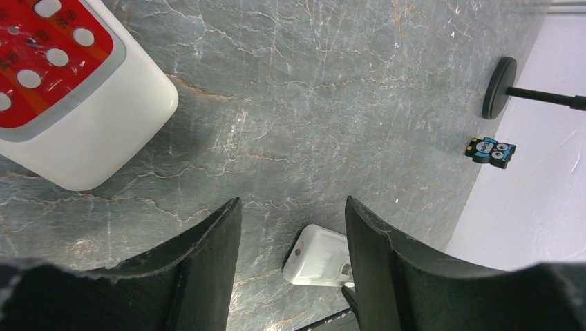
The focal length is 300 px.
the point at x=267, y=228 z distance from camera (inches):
8.2
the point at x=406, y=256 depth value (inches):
3.1
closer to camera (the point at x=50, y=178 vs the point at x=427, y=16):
point at x=50, y=178
